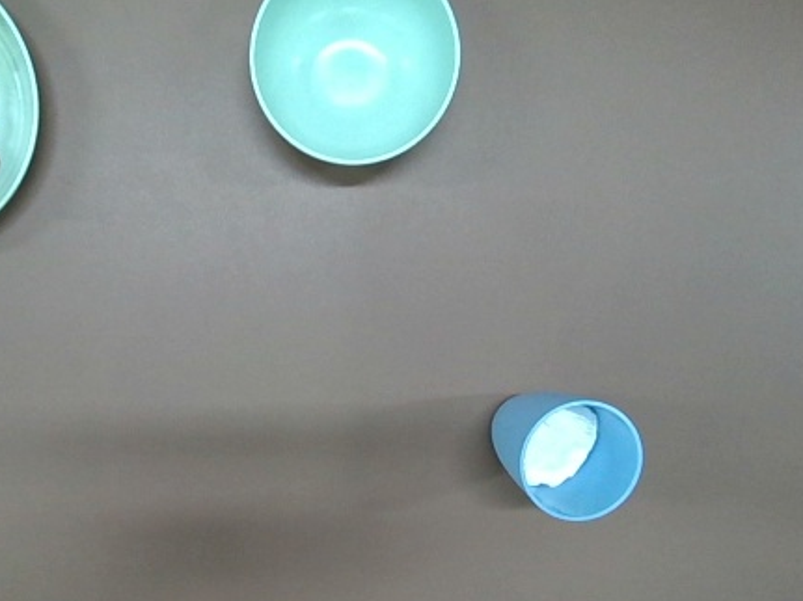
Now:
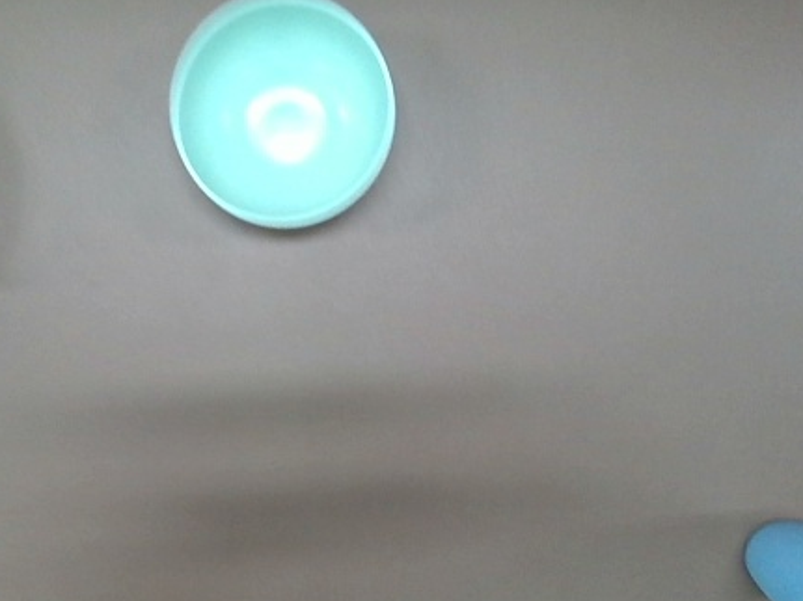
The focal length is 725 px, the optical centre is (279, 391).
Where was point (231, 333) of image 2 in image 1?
[286, 273]
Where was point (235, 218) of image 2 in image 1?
[298, 154]
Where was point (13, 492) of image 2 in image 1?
[64, 421]
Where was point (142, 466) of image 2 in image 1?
[192, 400]
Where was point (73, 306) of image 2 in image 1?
[134, 239]
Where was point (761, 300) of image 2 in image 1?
[783, 264]
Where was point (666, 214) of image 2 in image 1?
[699, 179]
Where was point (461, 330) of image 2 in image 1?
[504, 280]
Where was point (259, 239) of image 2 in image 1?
[316, 181]
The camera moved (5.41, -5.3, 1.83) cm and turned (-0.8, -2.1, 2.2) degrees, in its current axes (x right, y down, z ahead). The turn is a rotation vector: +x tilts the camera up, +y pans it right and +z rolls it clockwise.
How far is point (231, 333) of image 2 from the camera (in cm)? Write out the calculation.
In image 1: (286, 273)
Lens distortion: small
Without the rotation = (286, 273) rotated by (0.8, 2.1, -2.2) degrees = (308, 262)
Disparity in x = 308 - 231 = 77 px
Pixels from centre = 308 - 279 = 29 px
Depth = (focal length * move right - pixels from centre * move ahead) / disparity = (725 * 5.41 - 29 * 1.83) / 77 = (3922.25 - 53.07) / 77 = 3869.18 / 77 = 50.2 cm
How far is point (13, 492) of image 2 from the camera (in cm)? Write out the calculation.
In image 1: (64, 421)
Lens distortion: small
Without the rotation = (64, 421) rotated by (0.8, 2.1, -2.2) degrees = (94, 418)
Disparity in x = 94 - 13 = 81 px
Pixels from centre = 94 - 279 = -185 px
Depth = (focal length * move right - pixels from centre * move ahead) / disparity = (725 * 5.41 - (-185) * 1.83) / 81 = (3922.25 - (-338.55)) / 81 = 4260.8 / 81 = 52.6 cm
